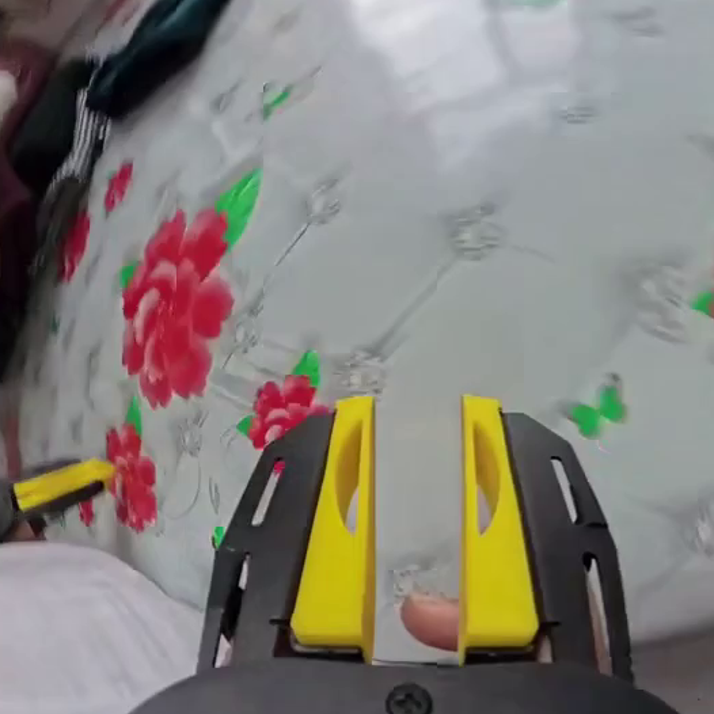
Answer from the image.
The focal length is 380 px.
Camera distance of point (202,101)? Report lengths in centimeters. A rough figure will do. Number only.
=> 36
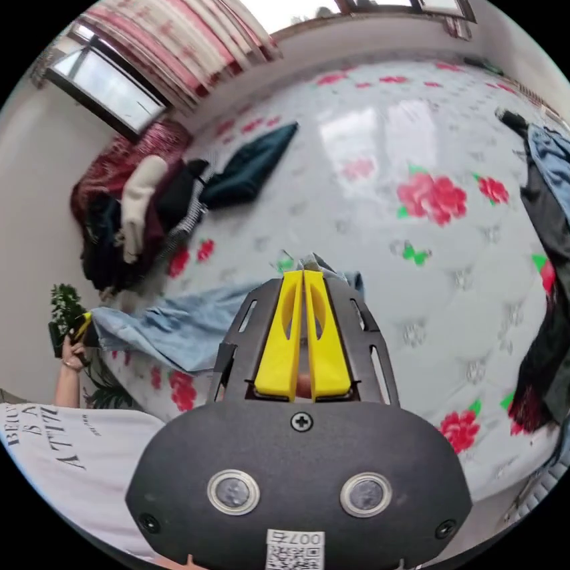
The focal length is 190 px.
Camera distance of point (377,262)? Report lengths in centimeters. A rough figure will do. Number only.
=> 26
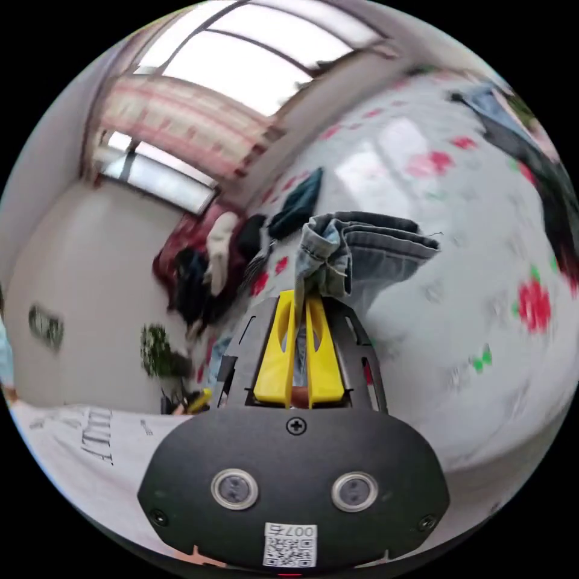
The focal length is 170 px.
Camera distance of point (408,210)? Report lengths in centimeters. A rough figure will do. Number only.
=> 27
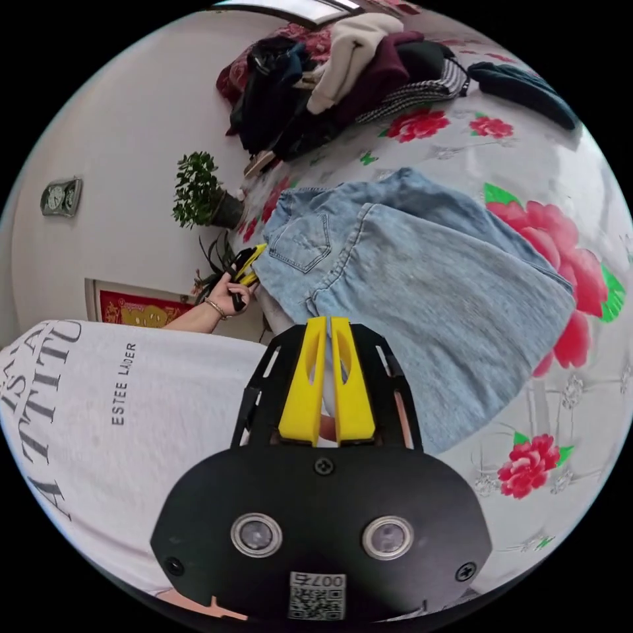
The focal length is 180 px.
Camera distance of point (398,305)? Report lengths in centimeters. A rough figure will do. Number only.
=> 20
